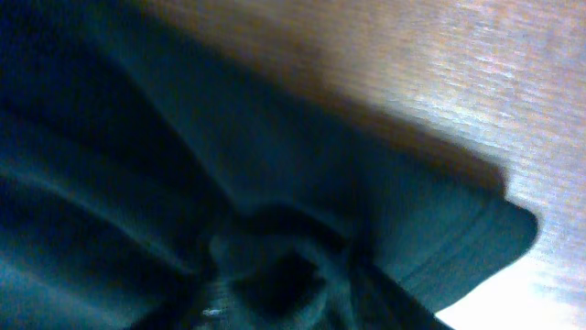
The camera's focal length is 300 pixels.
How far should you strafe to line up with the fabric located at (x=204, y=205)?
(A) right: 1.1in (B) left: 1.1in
B
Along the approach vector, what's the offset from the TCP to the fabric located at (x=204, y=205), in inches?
0.4in
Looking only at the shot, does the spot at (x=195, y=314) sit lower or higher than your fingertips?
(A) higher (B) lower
B
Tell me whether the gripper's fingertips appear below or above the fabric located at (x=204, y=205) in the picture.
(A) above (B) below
B
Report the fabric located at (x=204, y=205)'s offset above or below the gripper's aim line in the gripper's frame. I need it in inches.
Up: 0.7in
